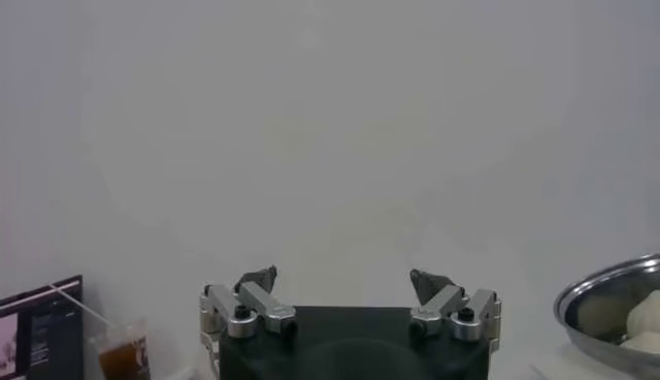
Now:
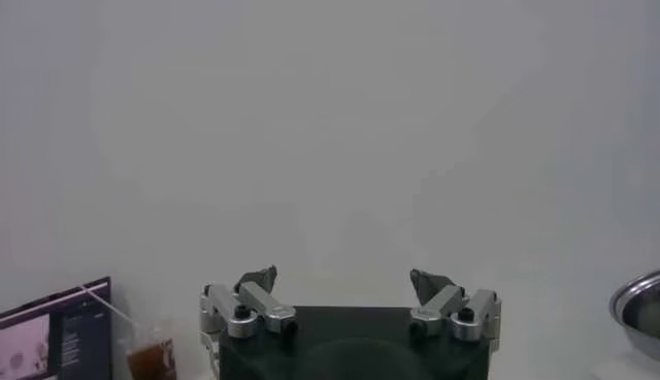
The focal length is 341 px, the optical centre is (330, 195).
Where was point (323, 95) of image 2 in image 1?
[299, 98]
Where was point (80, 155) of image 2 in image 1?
[52, 152]
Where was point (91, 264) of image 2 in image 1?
[62, 263]
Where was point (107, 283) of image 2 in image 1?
[79, 281]
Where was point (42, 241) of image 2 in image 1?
[11, 238]
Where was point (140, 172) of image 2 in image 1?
[115, 171]
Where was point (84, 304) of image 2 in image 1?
[54, 303]
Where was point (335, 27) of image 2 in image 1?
[312, 31]
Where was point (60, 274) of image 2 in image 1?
[29, 272]
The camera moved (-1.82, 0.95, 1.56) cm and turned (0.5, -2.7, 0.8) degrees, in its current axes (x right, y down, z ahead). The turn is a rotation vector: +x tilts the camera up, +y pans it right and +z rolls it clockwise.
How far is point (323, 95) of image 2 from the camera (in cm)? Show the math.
Same point in image 1: (299, 98)
Lens distortion: small
With the camera's turn undone = (299, 98) rotated by (-0.5, 2.7, -0.8) degrees = (314, 102)
Parallax in x = 314 − 323 = -9 px, too small to triangulate
Depth ≈ 65.7 cm
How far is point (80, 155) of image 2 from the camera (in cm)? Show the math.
Same point in image 1: (52, 152)
Lens distortion: small
With the camera's turn undone = (52, 152) rotated by (-0.5, 2.7, -0.8) degrees = (78, 160)
Parallax in y = 160 − 155 = 5 px, too small to triangulate
Depth ≈ 73.8 cm
